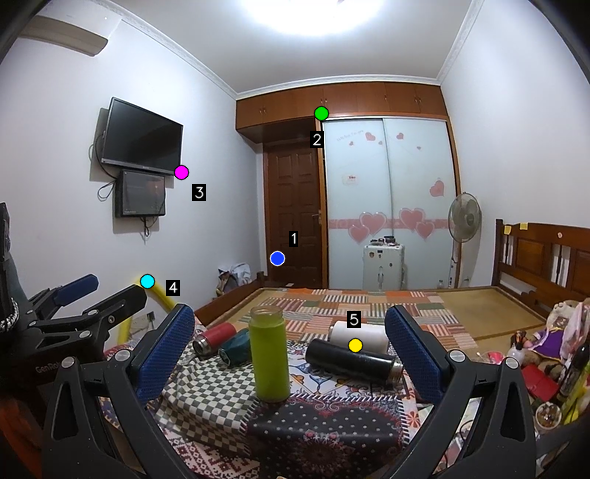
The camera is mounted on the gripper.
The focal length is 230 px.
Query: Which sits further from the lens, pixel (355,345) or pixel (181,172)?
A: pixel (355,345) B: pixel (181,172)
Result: B
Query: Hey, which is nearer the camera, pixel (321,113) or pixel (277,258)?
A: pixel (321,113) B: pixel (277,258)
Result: A
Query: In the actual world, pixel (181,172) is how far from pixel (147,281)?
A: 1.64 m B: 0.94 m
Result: B
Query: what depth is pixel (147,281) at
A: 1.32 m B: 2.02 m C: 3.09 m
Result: A
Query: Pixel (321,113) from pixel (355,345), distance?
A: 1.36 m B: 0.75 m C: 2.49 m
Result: C
